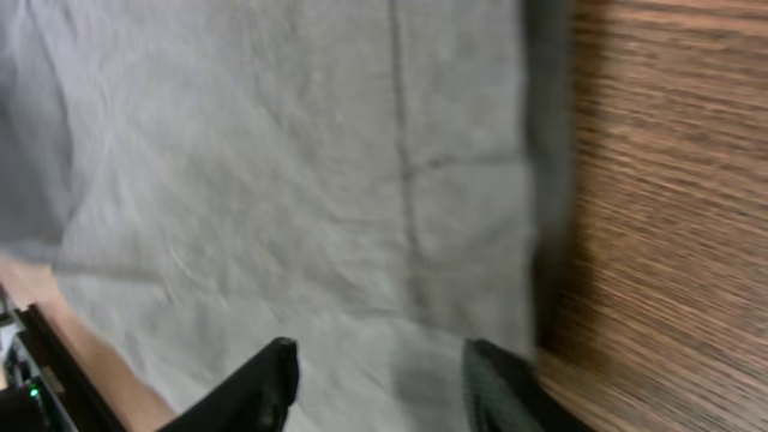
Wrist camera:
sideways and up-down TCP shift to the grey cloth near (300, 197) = left 2.9 cm, up 1.8 cm
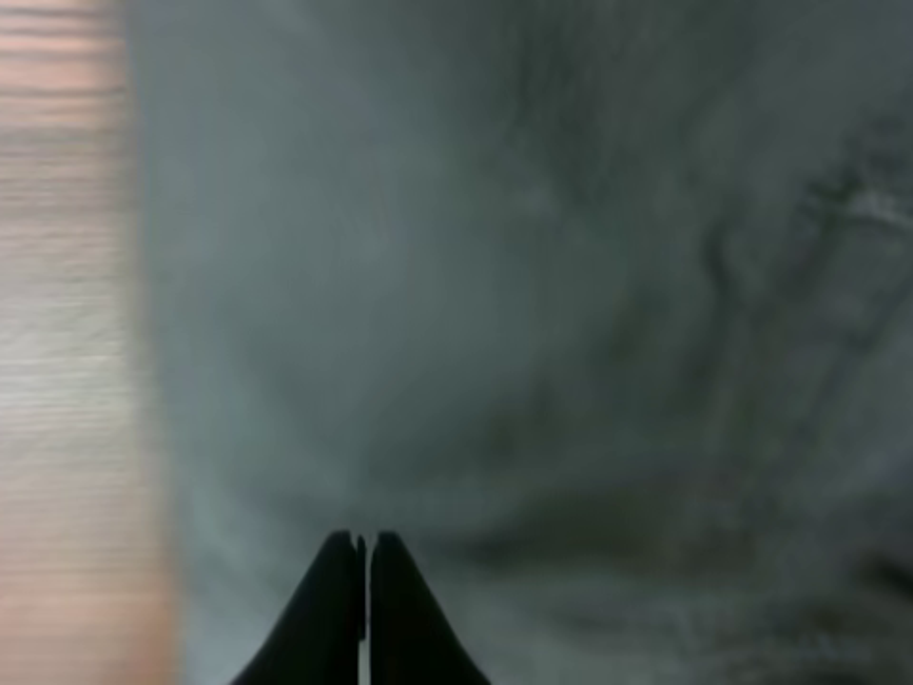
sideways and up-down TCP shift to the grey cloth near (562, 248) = right 4.3 cm, up 3.1 cm
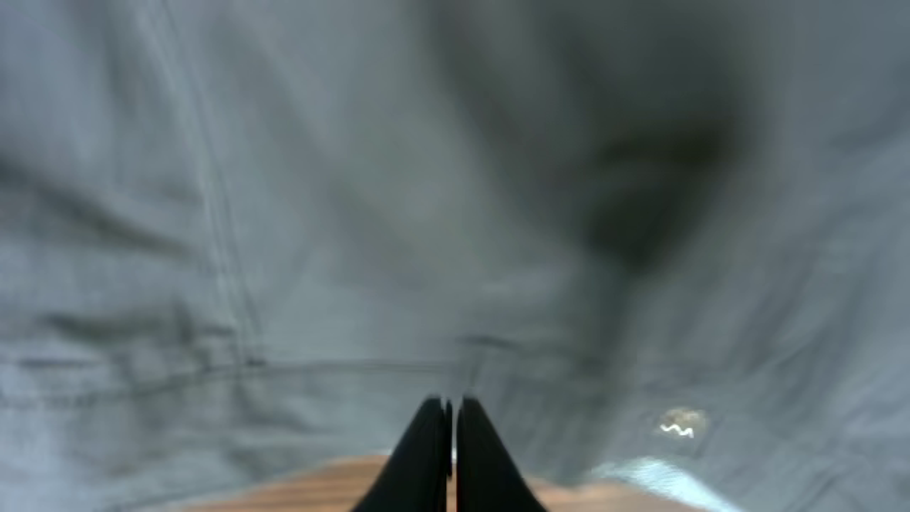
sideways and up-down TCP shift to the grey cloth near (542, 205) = right 2.5 cm, up 2.7 cm
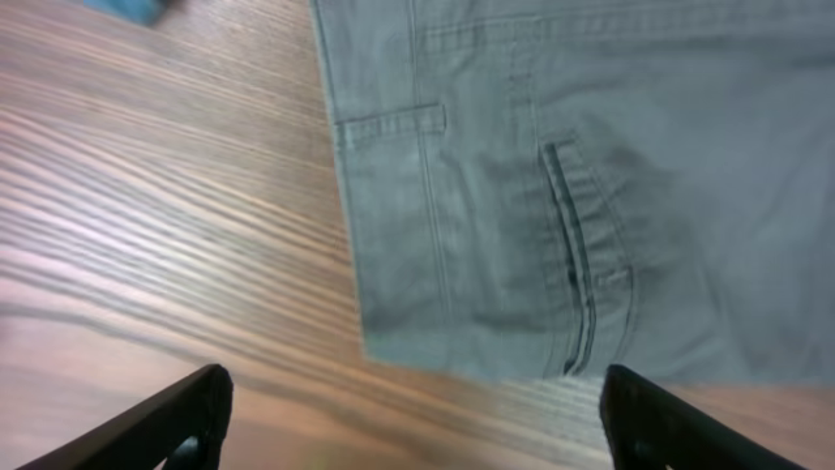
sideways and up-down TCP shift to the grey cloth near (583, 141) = right 8.8 cm, up 1.9 cm
